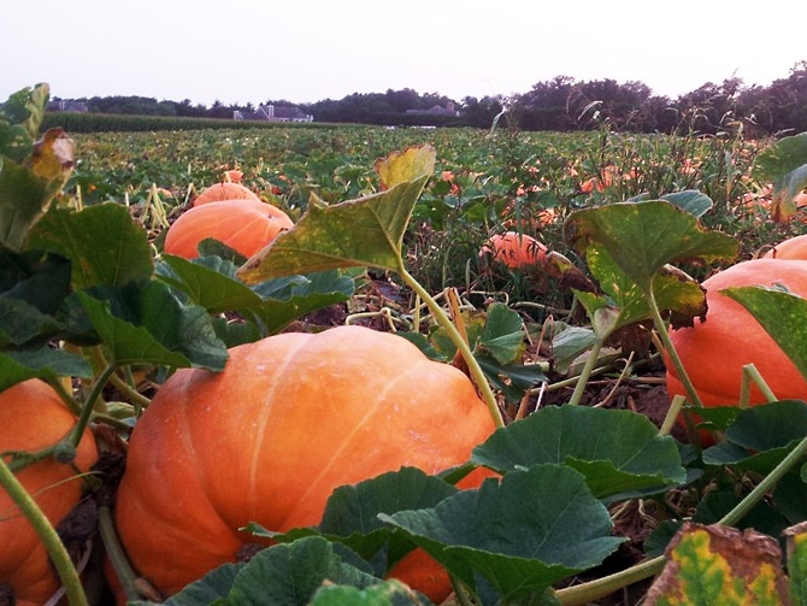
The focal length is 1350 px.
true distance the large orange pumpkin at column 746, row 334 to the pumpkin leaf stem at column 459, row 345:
0.50 meters
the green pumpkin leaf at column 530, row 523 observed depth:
1.16 meters
